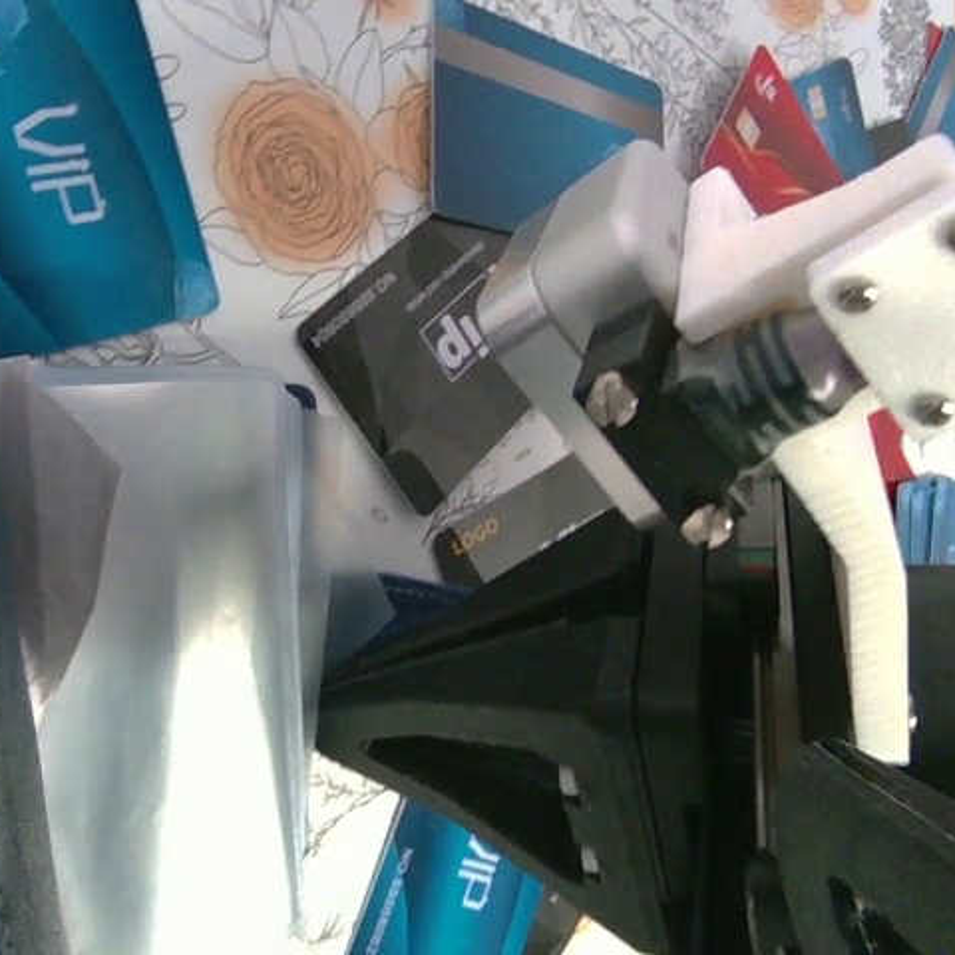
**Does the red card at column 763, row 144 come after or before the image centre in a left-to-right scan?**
After.

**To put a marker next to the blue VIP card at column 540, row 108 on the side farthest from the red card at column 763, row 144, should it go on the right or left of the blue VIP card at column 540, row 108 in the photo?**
Left.

